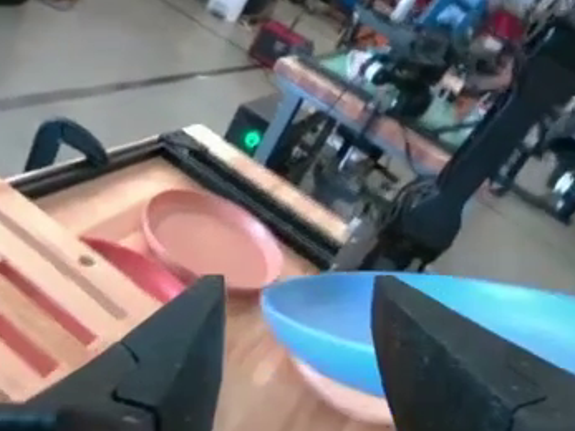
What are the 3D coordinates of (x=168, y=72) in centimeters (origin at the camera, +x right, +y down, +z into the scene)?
(-84.2, -100.7, 371.1)

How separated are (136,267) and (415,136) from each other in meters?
1.494

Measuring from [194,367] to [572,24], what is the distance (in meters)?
0.590

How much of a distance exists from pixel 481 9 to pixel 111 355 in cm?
354.6

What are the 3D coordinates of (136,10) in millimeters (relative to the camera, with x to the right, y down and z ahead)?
(-1294, -1752, 4485)

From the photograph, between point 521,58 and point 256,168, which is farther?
point 256,168

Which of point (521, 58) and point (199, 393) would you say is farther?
point (521, 58)

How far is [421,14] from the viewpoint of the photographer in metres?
3.198

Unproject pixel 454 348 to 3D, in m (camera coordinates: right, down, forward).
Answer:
(0.023, 0.018, 0.076)

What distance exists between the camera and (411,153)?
1.813 metres

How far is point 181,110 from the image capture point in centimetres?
330.7

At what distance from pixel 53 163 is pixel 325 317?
0.506 meters

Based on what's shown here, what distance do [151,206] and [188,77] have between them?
3375 millimetres

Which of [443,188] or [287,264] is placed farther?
[287,264]

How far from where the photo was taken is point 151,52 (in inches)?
151.68

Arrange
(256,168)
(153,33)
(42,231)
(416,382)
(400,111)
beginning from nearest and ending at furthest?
(416,382)
(42,231)
(256,168)
(400,111)
(153,33)

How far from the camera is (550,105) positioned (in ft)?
1.936

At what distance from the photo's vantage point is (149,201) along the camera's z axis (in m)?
0.654

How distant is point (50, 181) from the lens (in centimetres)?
60.7

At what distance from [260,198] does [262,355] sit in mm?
315

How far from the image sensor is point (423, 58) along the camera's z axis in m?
1.788

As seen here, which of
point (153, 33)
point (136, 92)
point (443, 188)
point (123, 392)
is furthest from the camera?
point (153, 33)

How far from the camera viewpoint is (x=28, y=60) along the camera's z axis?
111.86 inches
